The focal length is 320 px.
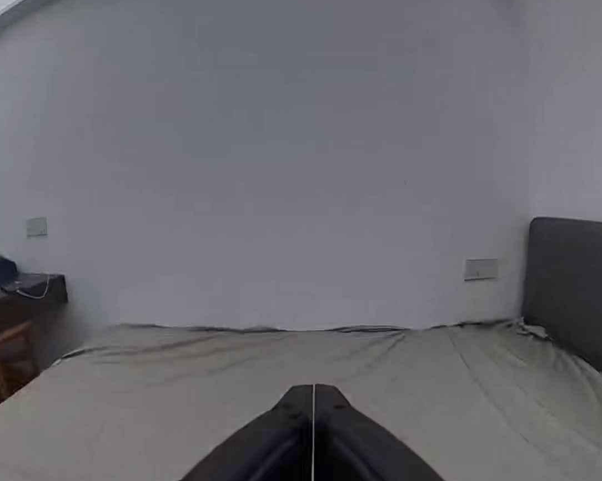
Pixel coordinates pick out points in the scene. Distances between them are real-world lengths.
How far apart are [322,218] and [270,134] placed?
1.328ft

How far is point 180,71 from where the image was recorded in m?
1.204

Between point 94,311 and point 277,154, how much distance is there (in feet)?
3.837

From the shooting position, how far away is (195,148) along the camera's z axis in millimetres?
1242

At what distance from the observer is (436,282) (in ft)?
4.217

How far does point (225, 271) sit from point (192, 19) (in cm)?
116.9

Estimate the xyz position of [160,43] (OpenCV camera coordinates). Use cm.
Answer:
(-65.4, -91.0, 118.7)

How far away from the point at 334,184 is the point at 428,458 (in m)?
1.006

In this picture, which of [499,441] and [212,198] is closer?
[499,441]

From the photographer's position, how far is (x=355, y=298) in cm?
129.9

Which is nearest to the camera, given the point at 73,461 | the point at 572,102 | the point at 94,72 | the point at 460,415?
the point at 73,461

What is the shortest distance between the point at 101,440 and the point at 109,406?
0.506ft

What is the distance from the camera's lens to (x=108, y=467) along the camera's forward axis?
484mm

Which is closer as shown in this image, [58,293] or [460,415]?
[460,415]

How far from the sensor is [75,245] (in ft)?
4.264

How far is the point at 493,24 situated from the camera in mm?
1135

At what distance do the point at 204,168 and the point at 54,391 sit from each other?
39.54 inches

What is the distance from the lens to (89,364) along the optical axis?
3.051 feet

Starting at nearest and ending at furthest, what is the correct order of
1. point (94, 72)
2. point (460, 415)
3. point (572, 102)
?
point (460, 415)
point (572, 102)
point (94, 72)

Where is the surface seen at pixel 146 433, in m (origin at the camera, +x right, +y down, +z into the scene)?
(-0.390, 0.473, 0.627)

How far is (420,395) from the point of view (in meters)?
0.791

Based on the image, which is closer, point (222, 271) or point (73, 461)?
point (73, 461)

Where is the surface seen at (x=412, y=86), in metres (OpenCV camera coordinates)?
(0.470, -0.662, 1.194)
